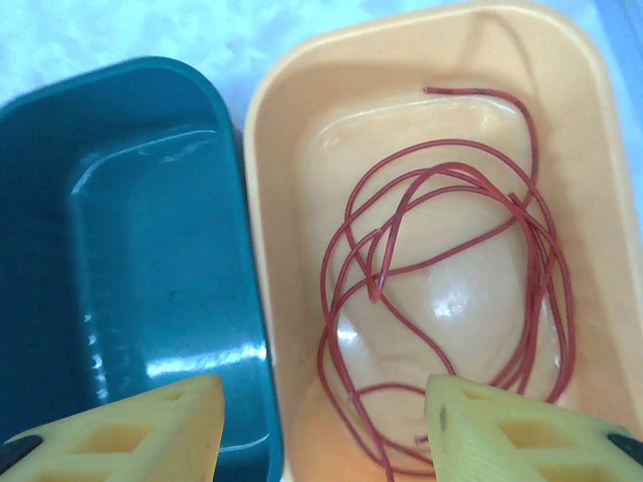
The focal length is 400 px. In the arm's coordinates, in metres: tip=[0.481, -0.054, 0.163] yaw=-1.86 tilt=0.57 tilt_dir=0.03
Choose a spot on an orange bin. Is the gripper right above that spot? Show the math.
Orange bin: at (286, 181)
Spot straight below the gripper: (370, 326)
Offset right in the picture ≈ -0.046 m
Offset up in the picture ≈ 0.083 m
Picture right, in the arm's axes = (cos(yaw), sin(yaw)) = (cos(-1.86), sin(-1.86)) = (-0.285, -0.958)
Picture up, in the arm's axes = (-sin(yaw), cos(yaw)) = (0.958, -0.285)
Move = offset right × picture right + offset up × picture up = -0.046 × (-0.285, -0.958) + 0.083 × (0.958, -0.285) = (0.093, 0.020) m
Target = tip + move = (0.481, -0.054) + (0.093, 0.020) = (0.574, -0.034) m
Distance to move = √(0.093² + 0.020²) = 0.095 m
Lined up (within 0.02 m)? 0.095 ≥ 0.02, so no
